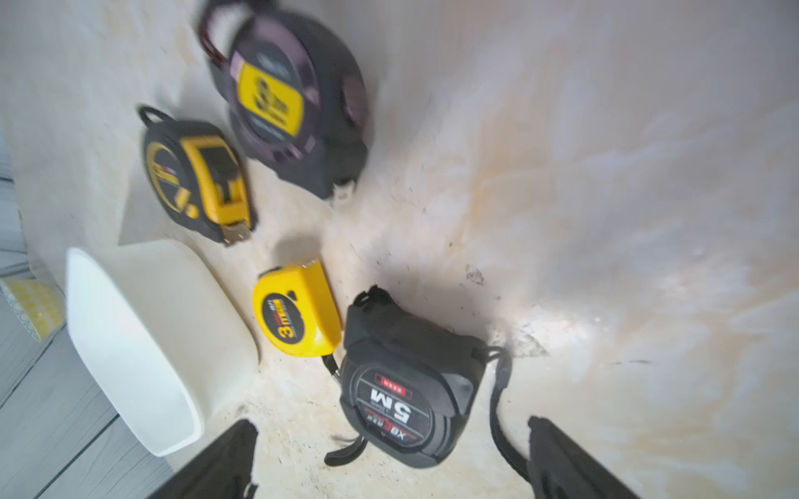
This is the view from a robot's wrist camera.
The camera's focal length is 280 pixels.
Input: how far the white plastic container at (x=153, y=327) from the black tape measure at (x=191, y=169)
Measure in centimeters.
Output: About 10.8 centimetres.
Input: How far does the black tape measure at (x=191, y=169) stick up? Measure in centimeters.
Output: About 3.0 centimetres.
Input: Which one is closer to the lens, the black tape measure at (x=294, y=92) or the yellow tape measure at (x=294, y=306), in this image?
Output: The black tape measure.
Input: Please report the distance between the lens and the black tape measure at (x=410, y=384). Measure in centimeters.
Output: About 12.4 centimetres.
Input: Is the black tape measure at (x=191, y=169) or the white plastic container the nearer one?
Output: The black tape measure.
